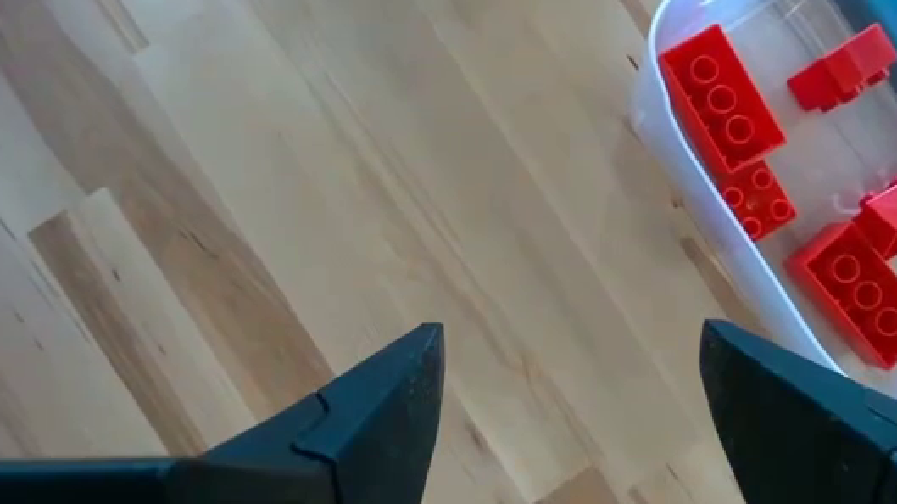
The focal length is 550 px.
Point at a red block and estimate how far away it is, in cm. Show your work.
Location: (728, 121)
Opposite edges: (681, 42), (752, 162)
Size in pixels = √((752 − 681)² + (162 − 42)²) = 139 px
Actual size ≈ 6.4 cm
Depth = focal length × actual size / size in pixels = 550 × 6.4 / 139 = 25.3 cm
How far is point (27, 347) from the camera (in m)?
0.26
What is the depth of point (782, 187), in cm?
27.7
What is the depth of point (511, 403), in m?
0.27
